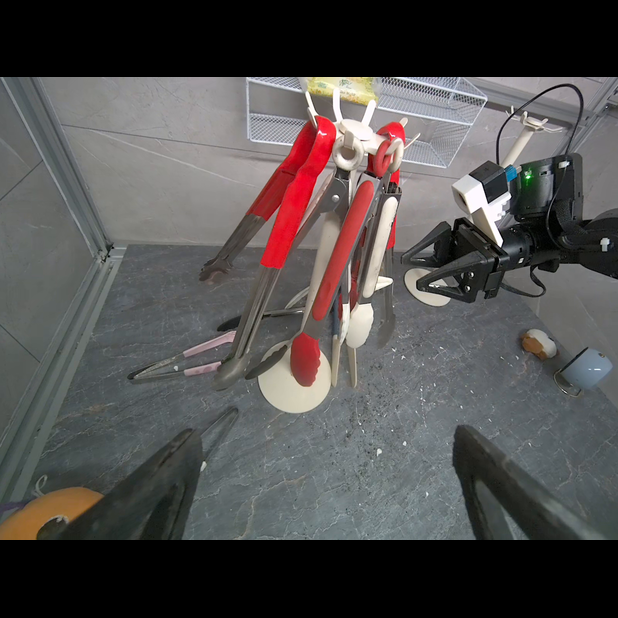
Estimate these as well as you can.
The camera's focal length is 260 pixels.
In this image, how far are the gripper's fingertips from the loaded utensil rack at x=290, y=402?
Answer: Around 388 millimeters.
